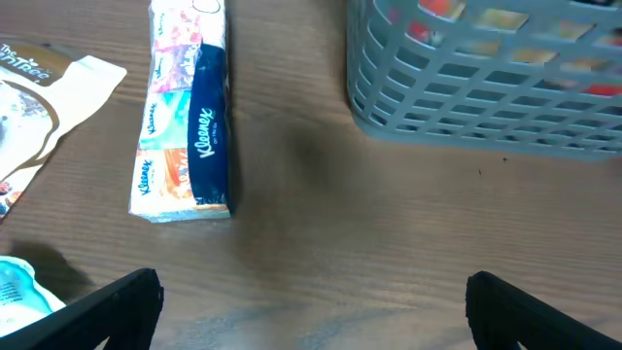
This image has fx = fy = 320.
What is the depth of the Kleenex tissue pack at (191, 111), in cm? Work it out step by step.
Physical size ≈ 7.2 cm
Endpoints: (144, 111), (228, 111)
Apparent size = 228 - 144 = 84 px
Distance = focal length · physical size / apparent size = 320 · 7.2 / 84 = 27.4 cm
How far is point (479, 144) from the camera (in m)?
0.341
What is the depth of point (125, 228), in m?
0.289
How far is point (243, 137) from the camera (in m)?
0.337
